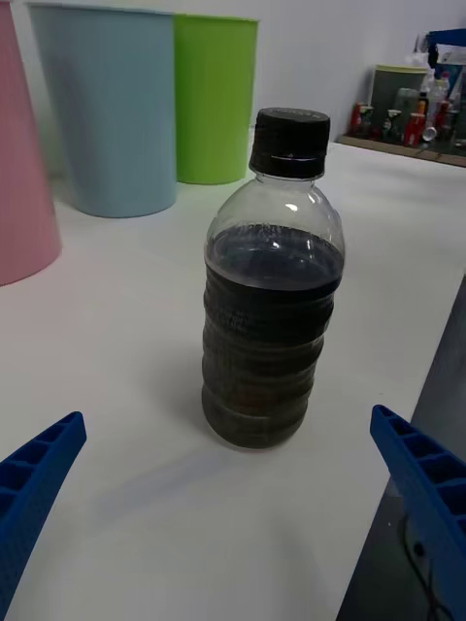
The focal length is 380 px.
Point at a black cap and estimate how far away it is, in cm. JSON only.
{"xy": [289, 142], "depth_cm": 14.5}
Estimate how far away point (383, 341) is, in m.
0.32
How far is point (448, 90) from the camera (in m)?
1.83
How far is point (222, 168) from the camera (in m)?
0.61
